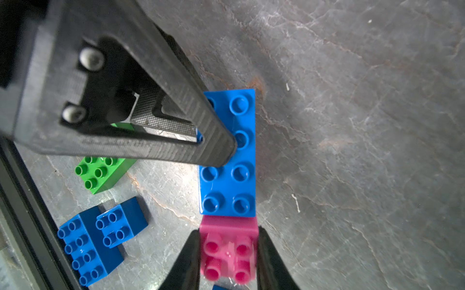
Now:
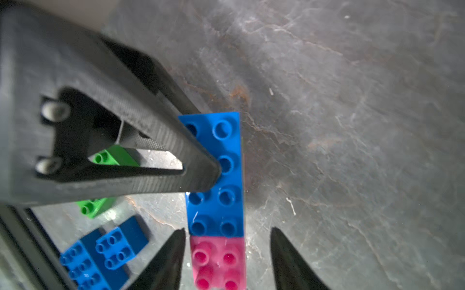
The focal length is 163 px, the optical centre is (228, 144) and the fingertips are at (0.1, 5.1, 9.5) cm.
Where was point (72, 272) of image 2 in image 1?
[68, 246]
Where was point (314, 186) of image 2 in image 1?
[321, 185]
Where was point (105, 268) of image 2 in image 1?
[103, 245]
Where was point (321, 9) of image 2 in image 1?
[345, 11]
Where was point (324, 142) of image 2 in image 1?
[336, 142]
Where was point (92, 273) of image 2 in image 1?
[88, 249]
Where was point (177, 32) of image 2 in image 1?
[200, 19]
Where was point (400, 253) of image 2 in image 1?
[402, 262]
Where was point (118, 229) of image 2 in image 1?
[119, 207]
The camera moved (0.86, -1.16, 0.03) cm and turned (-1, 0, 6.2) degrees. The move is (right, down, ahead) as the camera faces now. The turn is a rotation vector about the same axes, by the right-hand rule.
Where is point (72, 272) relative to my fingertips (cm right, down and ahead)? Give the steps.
Same point in image 1: (68, 246)
Lens distortion: small, but non-square pixels can throw off triangulation
Depth by eye: about 16.6 cm
Right of the camera: about -15.9 cm
Down from the camera: about 12.2 cm
Offset = (right, down, depth) - fingertips = (-15.9, 12.2, 16.6) - (0.1, 5.1, 9.5) = (-16.0, 7.1, 7.1) cm
If I closed now, would that point be between the fingertips? no
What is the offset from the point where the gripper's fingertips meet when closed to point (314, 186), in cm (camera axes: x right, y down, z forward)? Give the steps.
Same point in image 1: (321, 185)
Lens distortion: small
With the camera's turn undone = (321, 185) rotated by (1, 0, -6.2) degrees = (324, 172)
Shift in y = 172 - 186 = -14 px
Pixels from centre = 172 - 144 = 28 px
Depth = (focal length * move down - pixels from centre * move ahead) / shift = (163 * (-1.16) - 28 * 0.03) / (-14) = (-189.08 - 0.84) / (-14) = -189.92 / (-14) = 13.6 cm
Right of the camera: about 7.2 cm
Down from the camera: about 3.2 cm
Offset = (right, down, depth) - fingertips = (7.2, 3.2, 13.6) - (0.1, 5.1, 9.5) = (7.1, -1.9, 4.1) cm
If I closed now, would that point be between the fingertips? no
